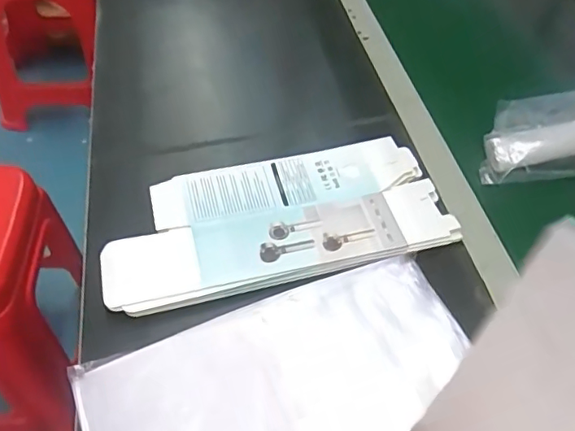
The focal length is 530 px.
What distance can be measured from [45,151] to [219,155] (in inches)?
44.62

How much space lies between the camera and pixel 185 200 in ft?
1.449

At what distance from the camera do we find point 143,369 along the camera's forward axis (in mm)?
352

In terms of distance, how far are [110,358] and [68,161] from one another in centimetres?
122.9

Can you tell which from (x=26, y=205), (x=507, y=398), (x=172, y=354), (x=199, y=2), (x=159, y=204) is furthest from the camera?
(x=26, y=205)

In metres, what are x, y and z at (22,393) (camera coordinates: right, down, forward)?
(-0.407, 0.272, 0.799)

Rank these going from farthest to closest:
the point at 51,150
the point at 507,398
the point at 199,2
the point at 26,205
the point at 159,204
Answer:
1. the point at 51,150
2. the point at 26,205
3. the point at 199,2
4. the point at 159,204
5. the point at 507,398

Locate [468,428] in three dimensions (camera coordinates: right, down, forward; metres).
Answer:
(0.024, 0.029, 0.072)

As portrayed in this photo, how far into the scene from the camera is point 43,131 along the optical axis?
1419 mm

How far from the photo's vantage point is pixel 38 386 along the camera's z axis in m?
0.822

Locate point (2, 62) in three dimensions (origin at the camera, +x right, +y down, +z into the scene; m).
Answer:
(-0.786, -0.422, 1.454)

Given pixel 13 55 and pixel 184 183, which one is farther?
pixel 13 55

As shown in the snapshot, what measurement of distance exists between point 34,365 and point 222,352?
58.7cm

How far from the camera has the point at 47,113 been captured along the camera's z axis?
4.645 feet

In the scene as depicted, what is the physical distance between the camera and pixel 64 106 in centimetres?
140.9

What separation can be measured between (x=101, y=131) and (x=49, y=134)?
40.79 inches

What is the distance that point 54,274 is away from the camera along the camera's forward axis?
3.540 feet

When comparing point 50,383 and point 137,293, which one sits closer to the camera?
point 137,293

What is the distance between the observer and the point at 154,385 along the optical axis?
34.6 cm

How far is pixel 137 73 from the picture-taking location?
0.549 m

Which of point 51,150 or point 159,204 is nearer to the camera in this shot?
point 159,204

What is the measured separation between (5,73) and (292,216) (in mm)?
1355

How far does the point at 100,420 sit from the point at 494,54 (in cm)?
136.7
